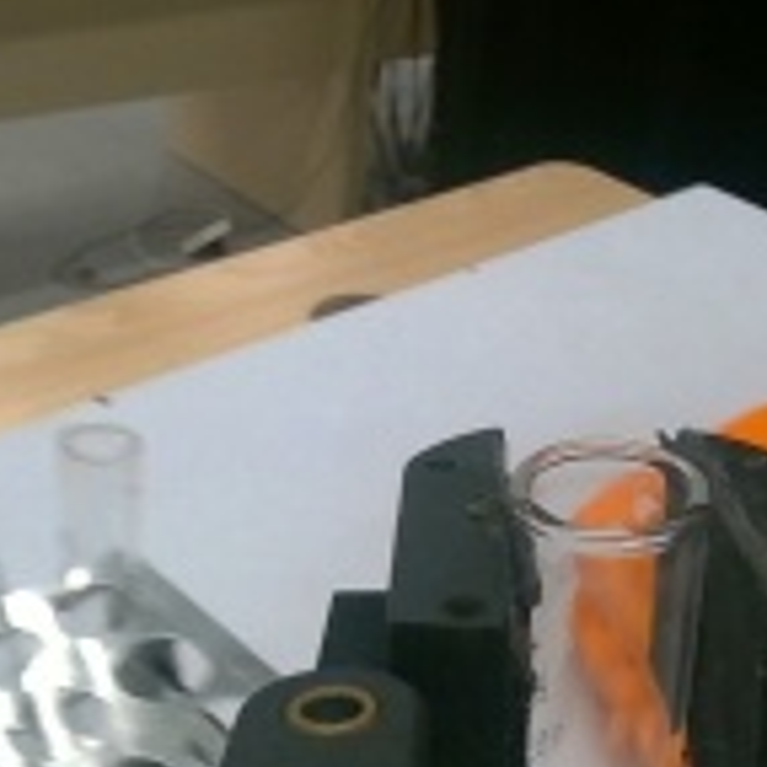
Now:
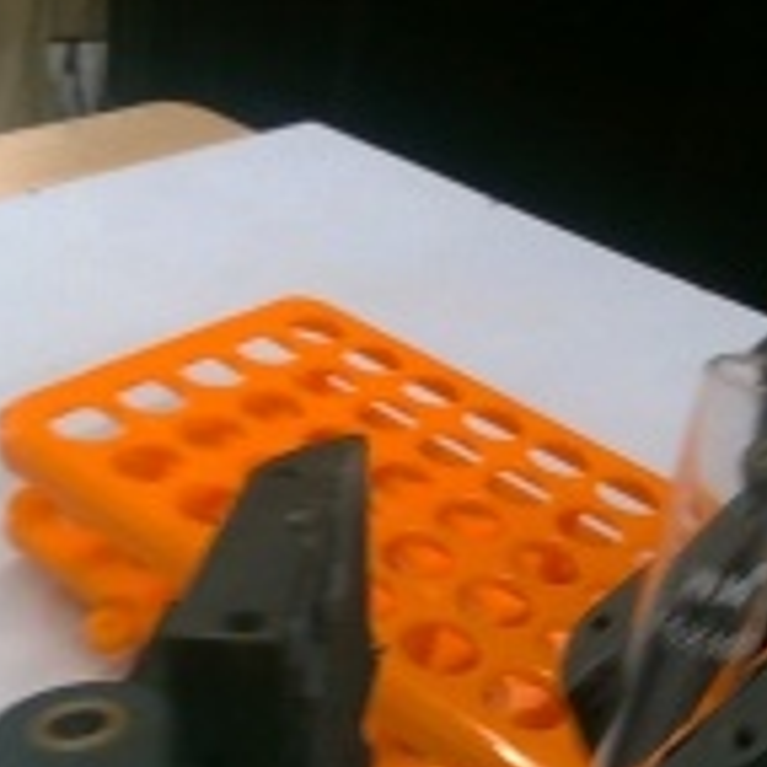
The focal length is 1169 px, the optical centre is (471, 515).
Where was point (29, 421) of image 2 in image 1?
hidden
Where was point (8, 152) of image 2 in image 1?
[427, 222]
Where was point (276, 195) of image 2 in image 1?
[686, 268]
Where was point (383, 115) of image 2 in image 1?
[705, 140]
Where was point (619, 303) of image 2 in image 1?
out of view
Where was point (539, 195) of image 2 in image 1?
out of view
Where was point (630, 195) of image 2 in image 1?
out of view
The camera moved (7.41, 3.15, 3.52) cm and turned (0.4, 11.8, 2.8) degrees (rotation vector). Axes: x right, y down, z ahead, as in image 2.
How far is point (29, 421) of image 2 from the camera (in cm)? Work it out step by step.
In image 1: hidden, so can't triangulate
Depth by eye ≈ 29.0 cm
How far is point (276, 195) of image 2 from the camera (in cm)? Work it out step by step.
In image 1: (686, 268)
Lens distortion: small
Without the rotation = (686, 268) rotated by (-0.4, -11.8, -2.8) degrees = (431, 276)
Shift in x = 431 - 276 = 155 px
Pixels from centre = 431 - 471 = -40 px
Depth = (focal length × move right - pixels from centre × move ahead) / shift = (1169 × 7.41 - (-40) × 3.52) / 155 = (8662.29 - (-140.8)) / 155 = 8803.09 / 155 = 56.8 cm
